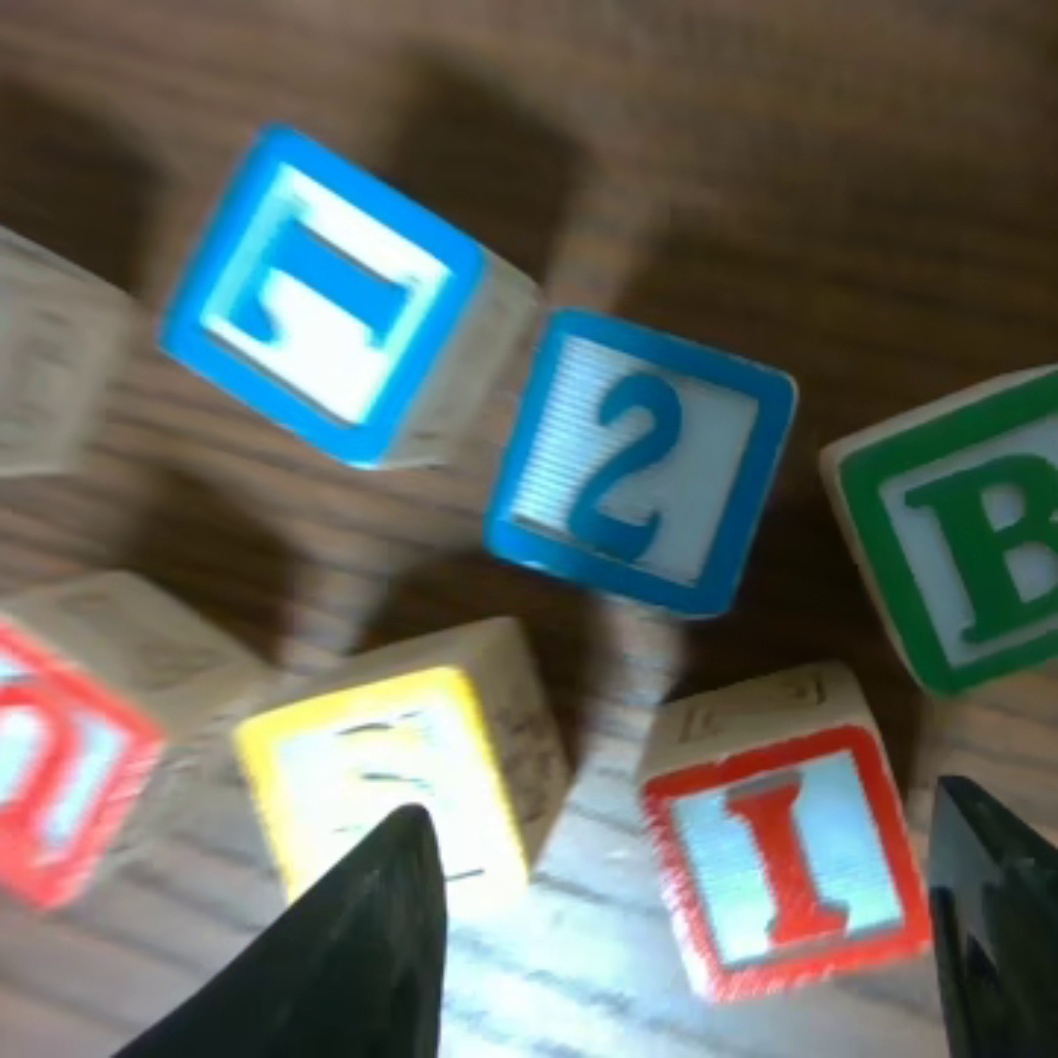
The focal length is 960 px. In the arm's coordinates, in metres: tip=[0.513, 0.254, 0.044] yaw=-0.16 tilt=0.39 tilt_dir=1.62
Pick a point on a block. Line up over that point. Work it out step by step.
Block: at (765, 777)
Going straight down, the gripper lands at: (672, 810)
Offset right in the picture ~ 0.011 m
Offset up in the picture ~ 0.004 m
Picture right, in the arm's axes = (cos(yaw), sin(yaw)) = (cos(-0.16), sin(-0.16)) = (0.987, -0.159)
Picture up, in the arm's axes = (-sin(yaw), cos(yaw)) = (0.159, 0.987)
Move = offset right * picture right + offset up * picture up = 0.011 * (0.987, -0.159) + 0.004 * (0.159, 0.987) = (0.011, 0.002) m
Goal = tip + move = (0.513, 0.254) + (0.011, 0.002) = (0.524, 0.256) m
Distance to move = sqrt(0.011**2 + 0.002**2) = 0.011 m
Already lined up (within 0.02 m)? 0.011 < 0.02, so yes
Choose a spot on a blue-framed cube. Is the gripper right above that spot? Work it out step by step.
Blue-framed cube: at (653, 421)
Going straight down, the gripper lands at: (672, 810)
Offset right in the picture ~ -0.002 m
Offset up in the picture ~ 0.045 m
Picture right, in the arm's axes = (cos(yaw), sin(yaw)) = (cos(-0.16), sin(-0.16)) = (0.987, -0.159)
Picture up, in the arm's axes = (-sin(yaw), cos(yaw)) = (0.159, 0.987)
Move = offset right * picture right + offset up * picture up = -0.002 * (0.987, -0.159) + 0.045 * (0.159, 0.987) = (0.005, 0.045) m
Goal = tip + move = (0.513, 0.254) + (0.005, 0.045) = (0.518, 0.299) m
Distance to move = sqrt(0.005**2 + 0.045**2) = 0.045 m
Lined up (within 0.02 m)? 0.045 >= 0.02, so no
